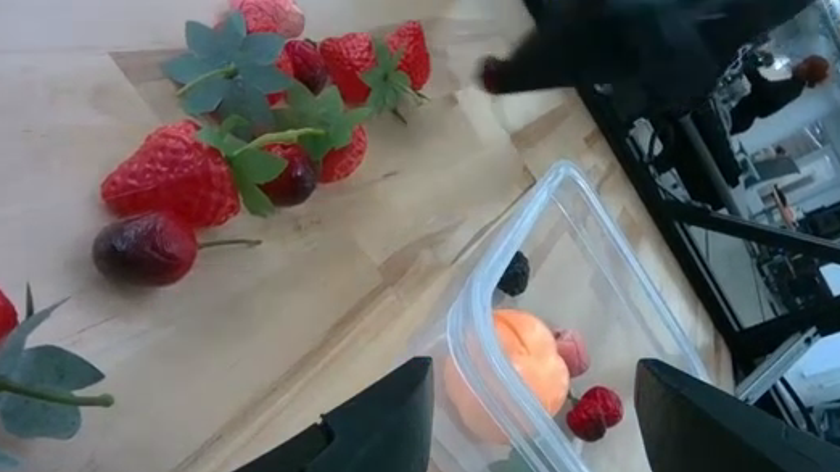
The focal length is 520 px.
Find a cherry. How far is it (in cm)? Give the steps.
Location: (144, 248)
Opposite edges: (176, 216), (176, 281)
Size in pixels = 281 - 216 = 65 px
Real size ~ 1.8 cm
Depth = focal length * real size / size in pixels = 520 * 1.8 / 65 = 14.4 cm
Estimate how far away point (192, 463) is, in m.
0.141
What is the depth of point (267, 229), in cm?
19.1
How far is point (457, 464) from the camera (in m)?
0.214
